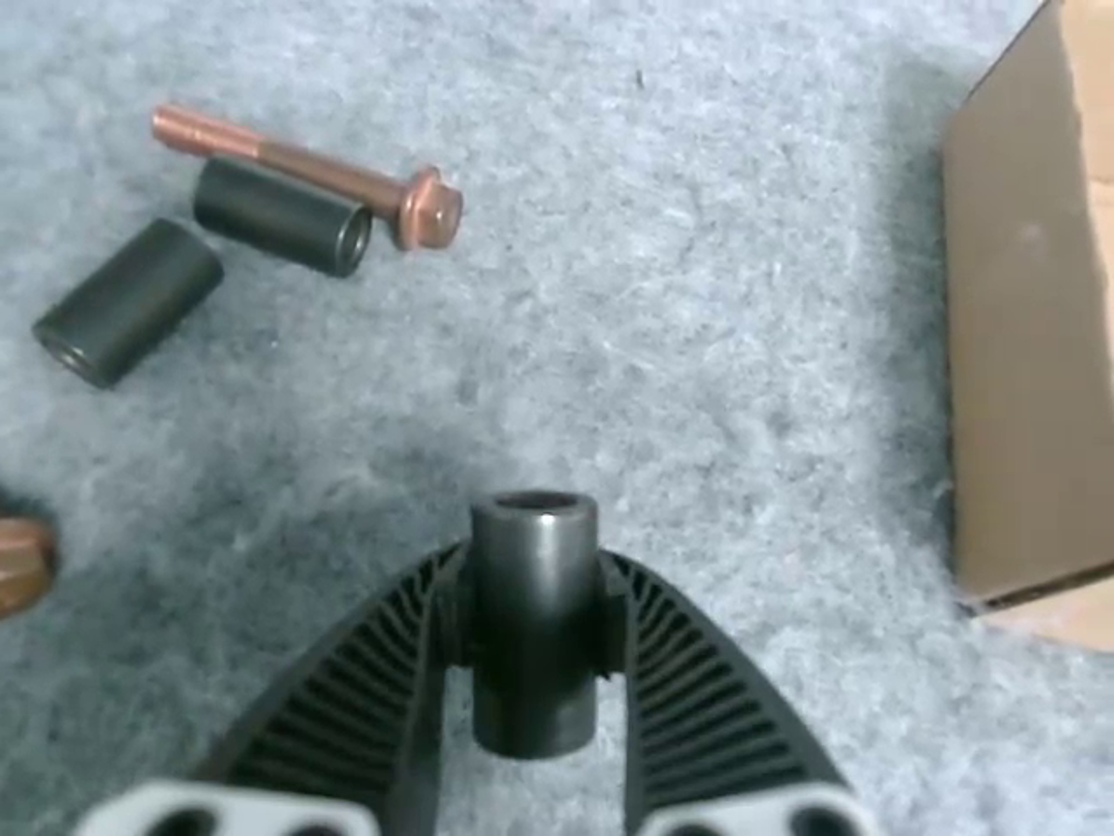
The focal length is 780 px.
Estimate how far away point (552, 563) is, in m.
0.113
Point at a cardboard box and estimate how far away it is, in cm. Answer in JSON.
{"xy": [1031, 138], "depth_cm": 17.8}
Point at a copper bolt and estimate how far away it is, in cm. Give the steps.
Location: (25, 539)
Edges: (27, 519), (27, 606)
Span in the image = 606 - 519 = 87 px
Real span ≈ 1.5 cm
Distance = focal length × real span / span in the image = 780 × 1.5 / 87 = 13.4 cm
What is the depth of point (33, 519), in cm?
14.4
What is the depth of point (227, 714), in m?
0.138
